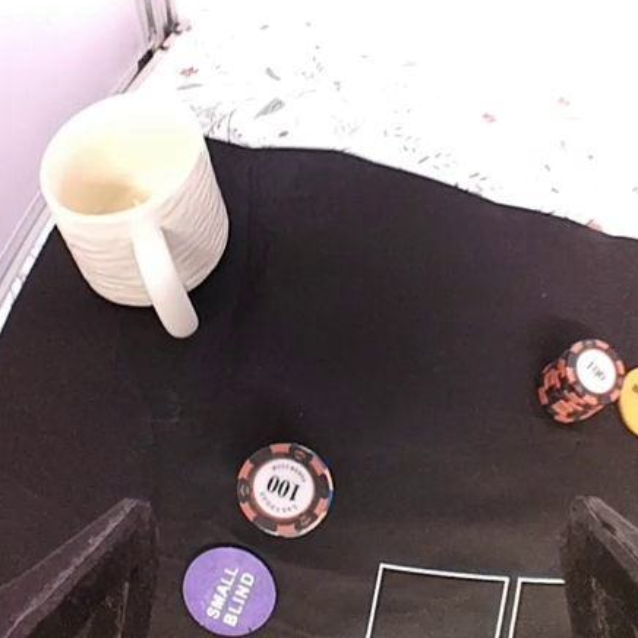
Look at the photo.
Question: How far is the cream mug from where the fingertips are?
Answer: Looks like 27.3cm.

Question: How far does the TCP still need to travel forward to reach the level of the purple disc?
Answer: 5.9cm forward.

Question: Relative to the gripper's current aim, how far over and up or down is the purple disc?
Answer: 6.3cm left and 14.2cm down in the tool frame.

